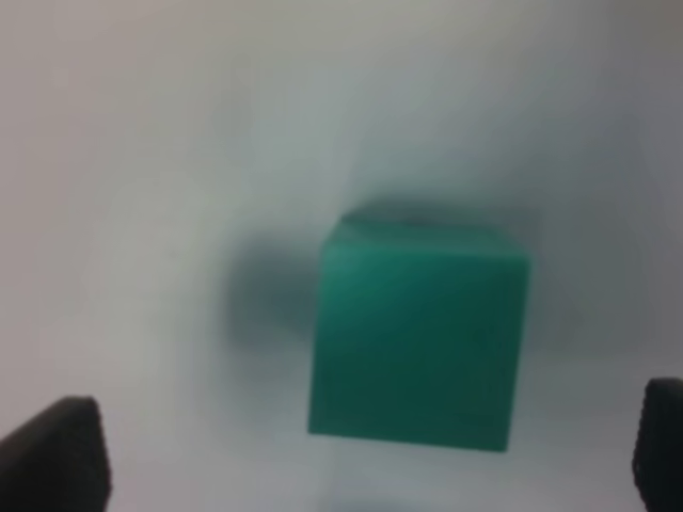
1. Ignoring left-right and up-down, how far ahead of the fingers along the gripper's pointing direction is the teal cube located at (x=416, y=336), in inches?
0.3 in ahead.
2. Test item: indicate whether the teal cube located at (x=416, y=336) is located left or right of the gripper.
Pretty sure it's right.
